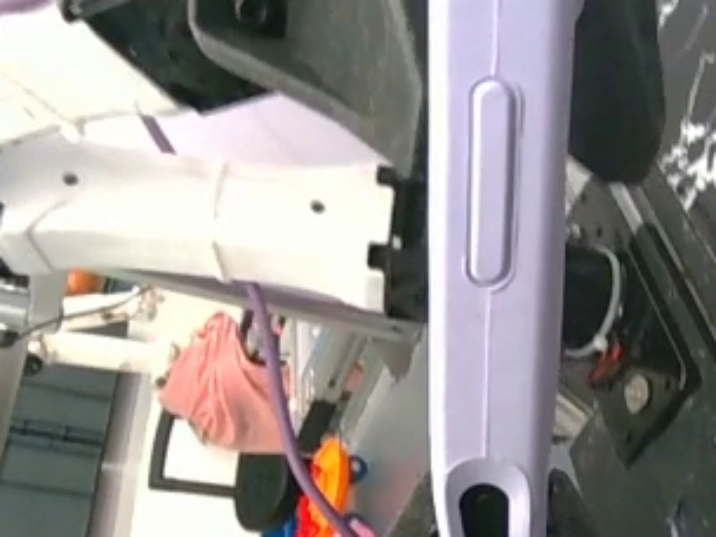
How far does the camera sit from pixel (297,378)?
117.1 cm, roughly.

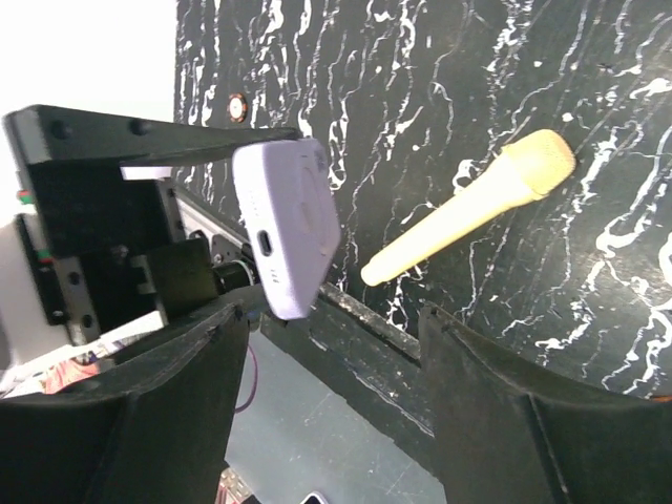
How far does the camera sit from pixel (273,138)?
21.1 cm, roughly.

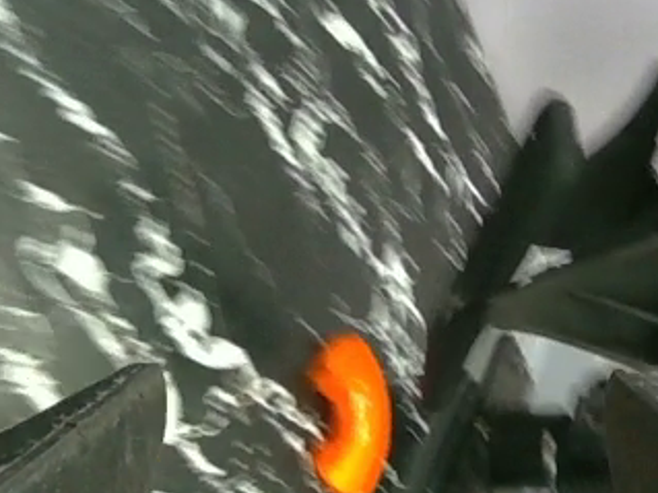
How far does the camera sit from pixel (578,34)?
64.7 cm, roughly.

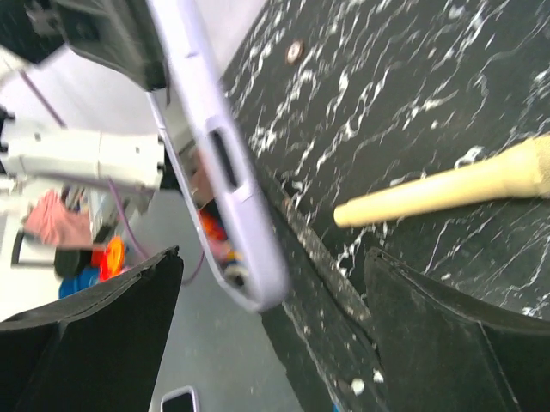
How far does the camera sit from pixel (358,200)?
38.7 cm, roughly.

